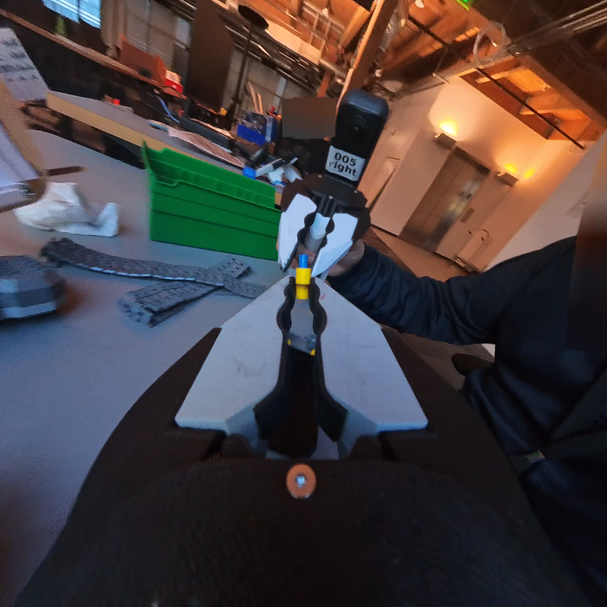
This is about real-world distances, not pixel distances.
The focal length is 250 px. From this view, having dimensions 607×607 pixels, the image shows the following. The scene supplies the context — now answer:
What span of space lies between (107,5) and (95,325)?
749.7 cm

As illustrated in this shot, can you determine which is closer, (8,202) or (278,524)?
(278,524)

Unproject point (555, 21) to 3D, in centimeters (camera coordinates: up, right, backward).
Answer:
(320.5, 286.5, -289.0)

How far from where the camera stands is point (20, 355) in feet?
0.61

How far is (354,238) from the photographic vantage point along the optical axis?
228 millimetres

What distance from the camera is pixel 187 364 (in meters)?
0.08

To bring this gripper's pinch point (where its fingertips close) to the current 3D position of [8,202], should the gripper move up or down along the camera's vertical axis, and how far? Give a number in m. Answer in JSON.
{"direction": "up", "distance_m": 0.069}

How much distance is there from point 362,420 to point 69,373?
22.9cm

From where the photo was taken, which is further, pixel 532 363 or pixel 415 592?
pixel 532 363

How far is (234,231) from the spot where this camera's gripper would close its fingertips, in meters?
0.33

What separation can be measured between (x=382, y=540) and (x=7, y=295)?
0.27 meters

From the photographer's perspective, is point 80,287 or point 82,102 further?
point 82,102

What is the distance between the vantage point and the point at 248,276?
0.42 m

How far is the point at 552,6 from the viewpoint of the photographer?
9.414 ft

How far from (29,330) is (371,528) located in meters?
0.28

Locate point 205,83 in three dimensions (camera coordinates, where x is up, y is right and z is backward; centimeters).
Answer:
(100.1, -44.5, -115.9)

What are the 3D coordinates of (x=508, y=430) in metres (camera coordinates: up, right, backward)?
(-0.153, 0.247, -0.306)

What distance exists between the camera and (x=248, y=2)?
196.22 inches

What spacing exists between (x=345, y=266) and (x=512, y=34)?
4.87m

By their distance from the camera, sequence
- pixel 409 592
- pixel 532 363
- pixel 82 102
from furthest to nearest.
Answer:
pixel 82 102
pixel 532 363
pixel 409 592

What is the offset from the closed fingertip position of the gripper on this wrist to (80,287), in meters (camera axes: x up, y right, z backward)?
(0.001, -0.228, -0.109)

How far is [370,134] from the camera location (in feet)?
0.76

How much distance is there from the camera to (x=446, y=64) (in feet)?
14.13

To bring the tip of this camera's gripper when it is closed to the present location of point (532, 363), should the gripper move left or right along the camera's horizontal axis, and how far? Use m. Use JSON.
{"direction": "right", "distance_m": 0.277}

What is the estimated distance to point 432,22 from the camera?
4.01 m

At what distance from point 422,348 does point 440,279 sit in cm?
400.3

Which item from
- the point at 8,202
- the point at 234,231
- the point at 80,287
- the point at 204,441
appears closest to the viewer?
the point at 204,441
